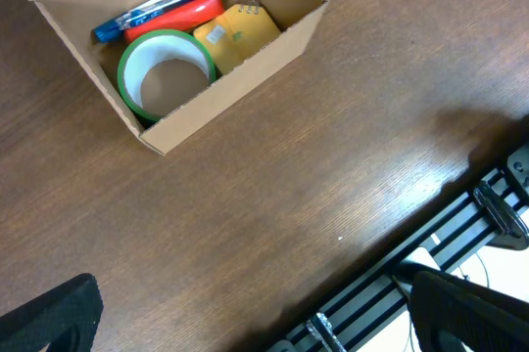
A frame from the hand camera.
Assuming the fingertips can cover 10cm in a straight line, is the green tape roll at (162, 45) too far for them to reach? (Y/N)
Y
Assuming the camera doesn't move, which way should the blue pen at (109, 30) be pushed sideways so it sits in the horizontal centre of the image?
right
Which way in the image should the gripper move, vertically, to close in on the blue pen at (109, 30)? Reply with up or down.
up
